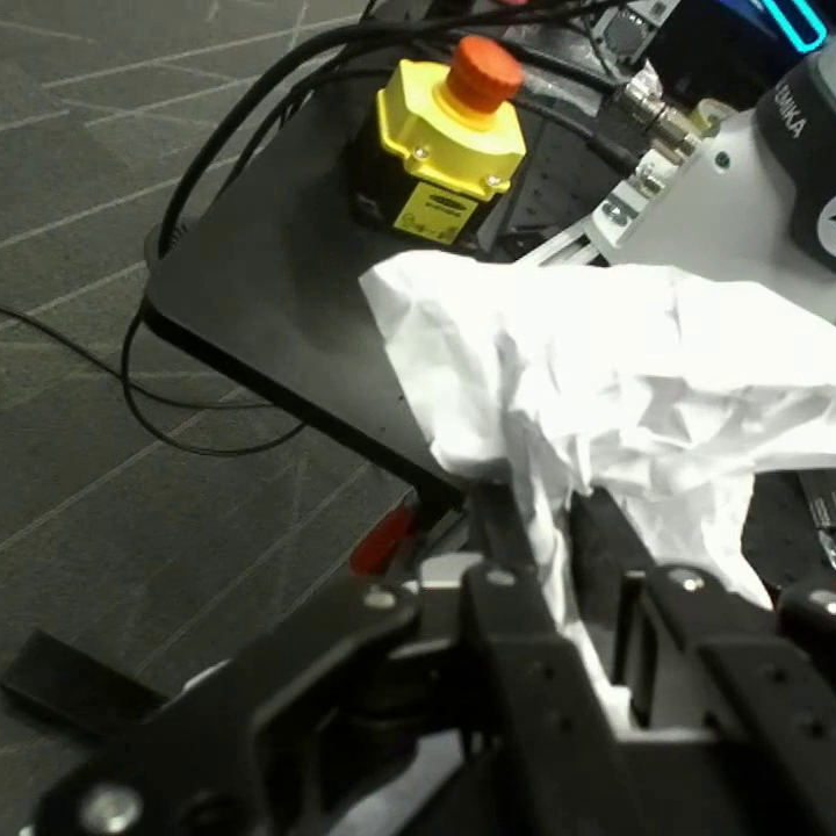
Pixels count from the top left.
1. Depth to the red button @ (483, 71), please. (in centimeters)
Around 43.7 cm.
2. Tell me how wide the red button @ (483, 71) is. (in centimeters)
Around 3.7 cm.
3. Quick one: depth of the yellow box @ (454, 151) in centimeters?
Around 45.5 cm.
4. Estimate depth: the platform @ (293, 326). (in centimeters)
Around 41.6 cm.
